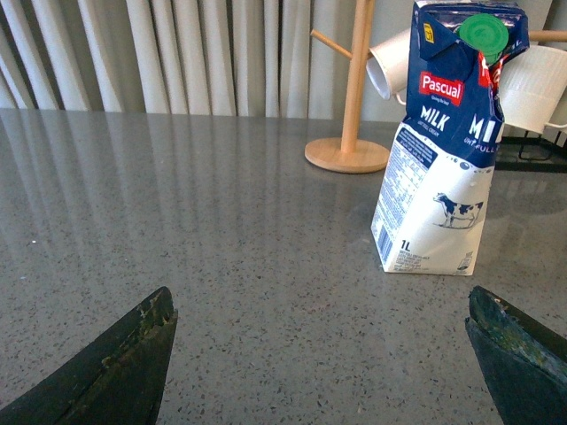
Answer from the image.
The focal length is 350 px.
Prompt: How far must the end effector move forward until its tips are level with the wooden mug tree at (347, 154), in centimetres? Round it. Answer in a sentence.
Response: The remaining forward travel before the fingers are even with the wooden mug tree at (347, 154) is 41 centimetres.

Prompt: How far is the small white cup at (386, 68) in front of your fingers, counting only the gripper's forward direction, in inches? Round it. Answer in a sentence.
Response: The small white cup at (386, 68) lies ahead of the gripper tips, along the gripper axis, by 15 inches.

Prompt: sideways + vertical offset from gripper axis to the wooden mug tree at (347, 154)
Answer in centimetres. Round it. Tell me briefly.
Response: It's 8 centimetres to the right and 11 centimetres down.

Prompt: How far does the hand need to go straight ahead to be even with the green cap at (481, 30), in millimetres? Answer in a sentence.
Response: The along-axis distance from the fingertips to the green cap at (481, 30) works out to 167 millimetres.

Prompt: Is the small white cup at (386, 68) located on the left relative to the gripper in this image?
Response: No.

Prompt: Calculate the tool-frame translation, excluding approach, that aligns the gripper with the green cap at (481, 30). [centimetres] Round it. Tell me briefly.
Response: It's 11 centimetres to the right and 6 centimetres up.

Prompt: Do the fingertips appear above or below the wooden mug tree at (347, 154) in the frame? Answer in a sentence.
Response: The fingertips appear below the wooden mug tree at (347, 154) in the frame.

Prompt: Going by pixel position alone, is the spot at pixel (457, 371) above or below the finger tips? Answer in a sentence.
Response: The spot at pixel (457, 371) appears below the finger tips in the 2D image.

